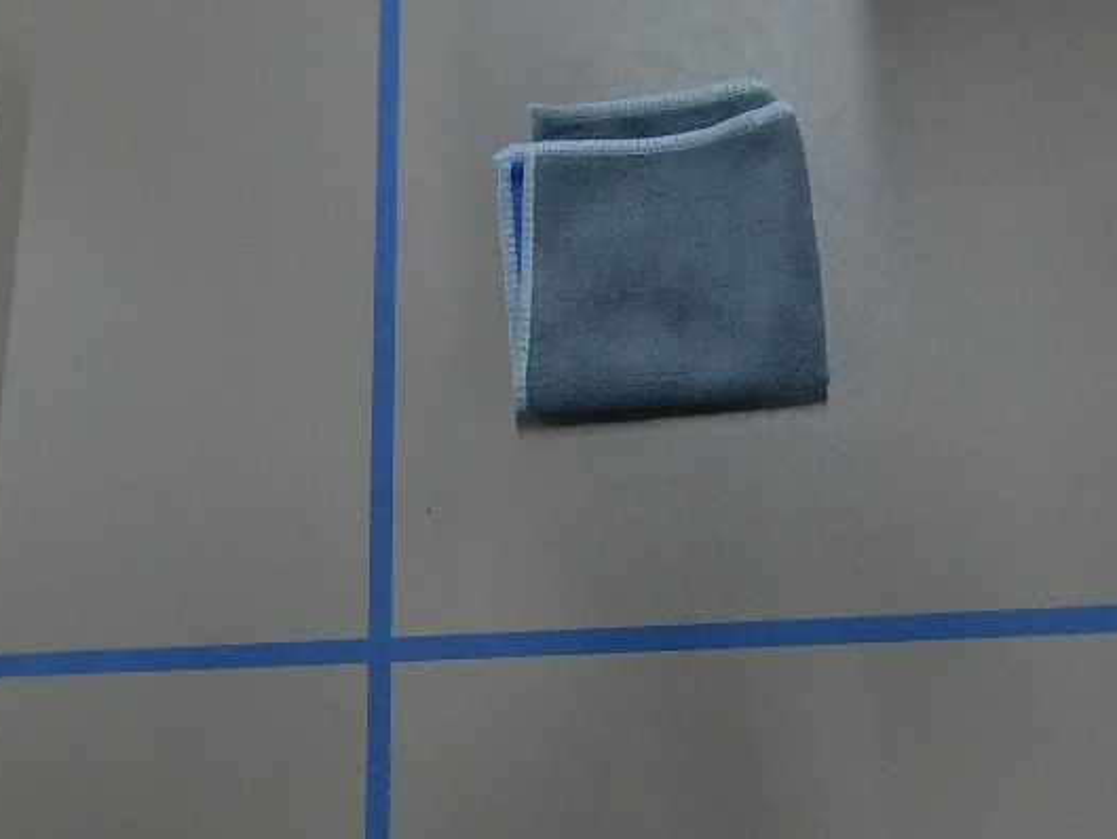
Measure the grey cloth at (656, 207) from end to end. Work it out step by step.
Real size ≈ 13.7 cm
Edge pixels: (647, 97), (673, 409)
Apparent size = √((673 − 647)² + (409 − 97)²) = 313 px
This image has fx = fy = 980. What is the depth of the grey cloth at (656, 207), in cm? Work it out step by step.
Distance from the camera = focal length × real size ÷ apparent size = 980 × 13.7 ÷ 313 = 42.9 cm
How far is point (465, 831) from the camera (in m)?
0.378
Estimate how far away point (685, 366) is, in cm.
39.0
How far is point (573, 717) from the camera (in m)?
0.380
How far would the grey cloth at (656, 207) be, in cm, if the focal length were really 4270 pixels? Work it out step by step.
Distance from the camera = focal length × real size ÷ apparent size = 4270 × 13.7 ÷ 313 = 186.9 cm
